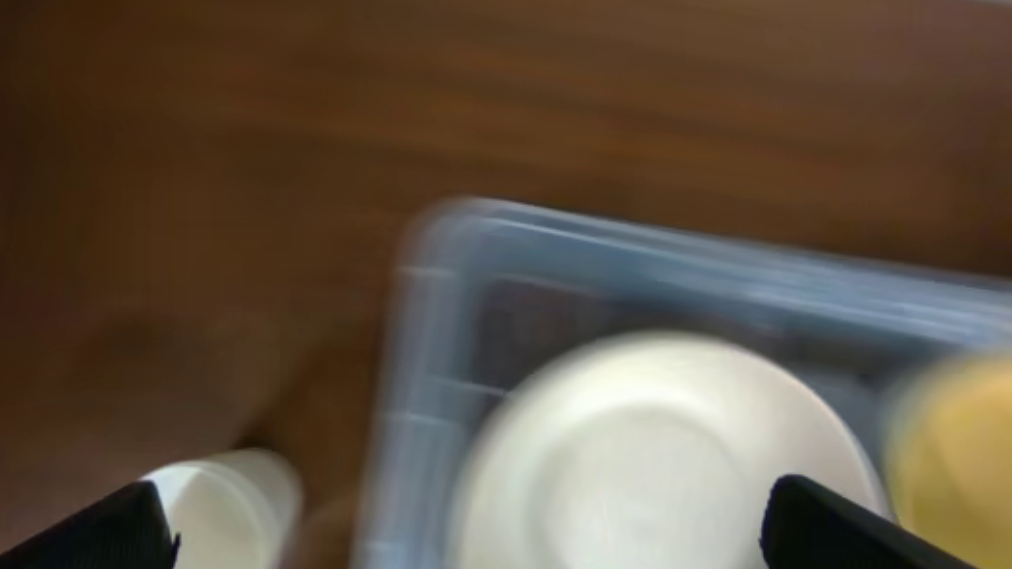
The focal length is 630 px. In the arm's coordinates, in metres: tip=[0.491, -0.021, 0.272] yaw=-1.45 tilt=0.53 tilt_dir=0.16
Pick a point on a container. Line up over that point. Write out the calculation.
Container: at (531, 280)
Spot straight below the gripper: (482, 382)
Gap right in the image ≈ 0.029 m
Gap up in the image ≈ 0.061 m
Image right, in the arm's axes = (cos(yaw), sin(yaw)) = (cos(-1.45), sin(-1.45)) = (0.121, -0.993)
Image up, in the arm's axes = (-sin(yaw), cos(yaw)) = (0.993, 0.121)
Move = gap right × image right + gap up × image up = 0.029 × (0.121, -0.993) + 0.061 × (0.993, 0.121) = (0.064, -0.021) m
Goal = tip + move = (0.491, -0.021) + (0.064, -0.021) = (0.555, -0.042) m
Length of the move = √(0.064² + (-0.021)²) = 0.067 m
Lined up before moving (within 0.02 m)? 0.067 ≥ 0.02, so no
